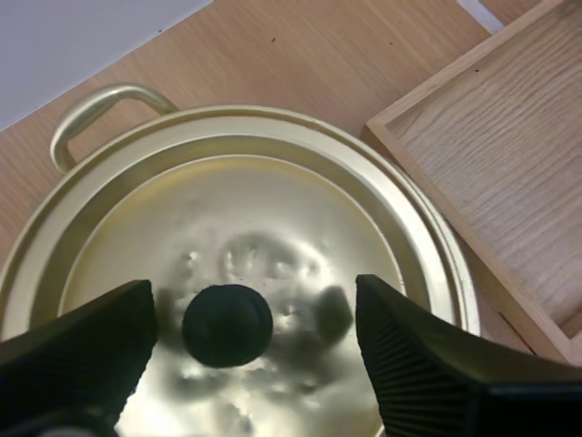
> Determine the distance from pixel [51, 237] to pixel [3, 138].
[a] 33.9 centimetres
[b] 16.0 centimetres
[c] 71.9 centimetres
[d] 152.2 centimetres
b
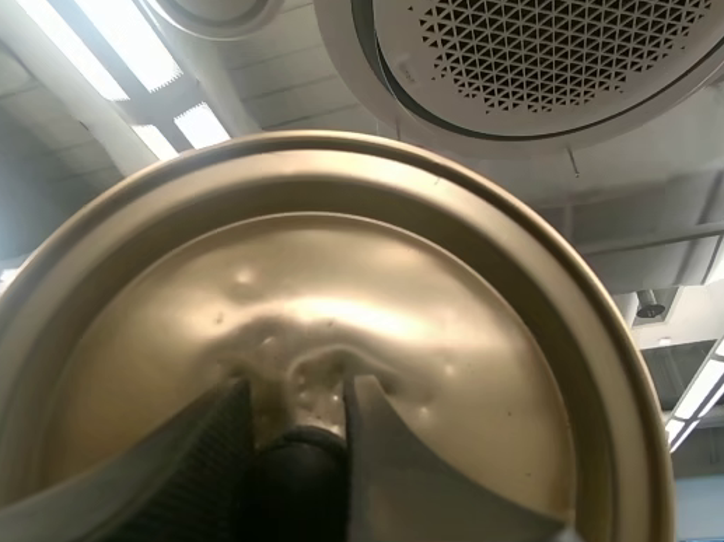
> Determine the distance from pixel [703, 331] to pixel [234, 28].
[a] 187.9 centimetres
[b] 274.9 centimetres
b
